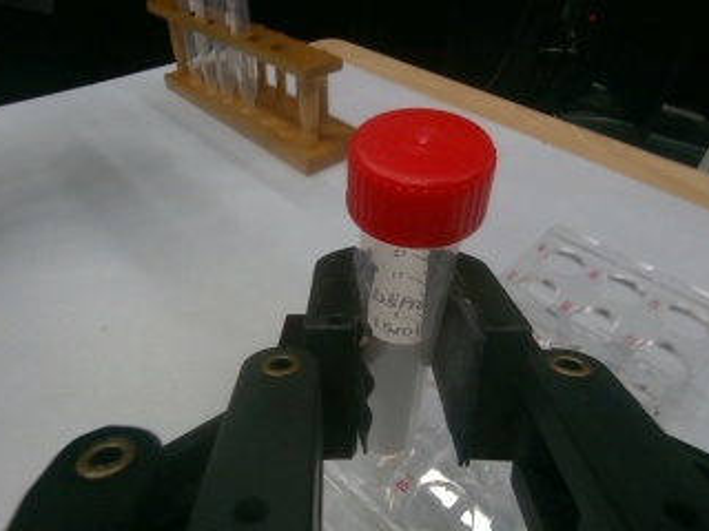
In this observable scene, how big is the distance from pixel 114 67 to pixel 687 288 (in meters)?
1.004

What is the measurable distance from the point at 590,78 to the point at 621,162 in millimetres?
1753

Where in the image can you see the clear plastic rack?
(636,310)

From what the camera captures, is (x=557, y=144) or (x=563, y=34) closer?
(x=557, y=144)

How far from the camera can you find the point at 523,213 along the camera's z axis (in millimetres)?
350

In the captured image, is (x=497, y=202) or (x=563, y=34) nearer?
(x=497, y=202)

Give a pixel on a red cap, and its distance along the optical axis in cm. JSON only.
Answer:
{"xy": [417, 180], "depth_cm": 5.7}

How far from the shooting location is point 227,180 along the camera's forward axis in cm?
37.7

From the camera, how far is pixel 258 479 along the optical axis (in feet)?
0.167

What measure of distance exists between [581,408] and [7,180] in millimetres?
440

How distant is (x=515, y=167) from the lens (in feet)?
1.308

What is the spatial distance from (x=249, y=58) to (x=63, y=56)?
0.613 metres

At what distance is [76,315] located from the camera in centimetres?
26.9

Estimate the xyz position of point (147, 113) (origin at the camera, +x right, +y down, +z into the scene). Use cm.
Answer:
(-20.1, -14.8, 46.4)

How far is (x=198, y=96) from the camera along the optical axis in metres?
0.466

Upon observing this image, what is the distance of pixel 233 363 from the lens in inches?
9.75

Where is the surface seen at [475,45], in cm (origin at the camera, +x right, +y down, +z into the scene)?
(37.0, -67.6, 147.3)

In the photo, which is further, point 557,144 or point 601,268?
point 557,144

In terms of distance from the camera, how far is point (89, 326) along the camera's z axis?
0.264 metres
